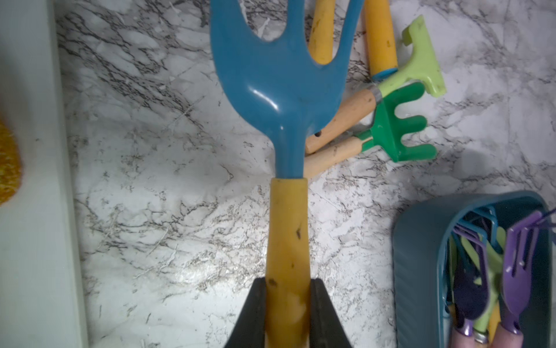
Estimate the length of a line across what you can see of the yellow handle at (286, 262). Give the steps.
Real size ≈ 1.7 cm
Endpoints: (266, 262), (309, 263)
Apparent size = sqrt((309 - 266)^2 + (263 - 262)^2) = 43 px
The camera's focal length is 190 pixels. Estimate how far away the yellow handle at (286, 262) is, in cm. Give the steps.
Depth = focal length * real size / apparent size = 190 * 1.7 / 43 = 7.5 cm
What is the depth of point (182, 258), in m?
0.168
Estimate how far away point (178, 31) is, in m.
0.157
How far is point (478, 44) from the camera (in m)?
0.246
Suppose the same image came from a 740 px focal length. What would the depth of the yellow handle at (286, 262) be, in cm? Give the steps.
Depth = focal length * real size / apparent size = 740 * 1.7 / 43 = 29.3 cm
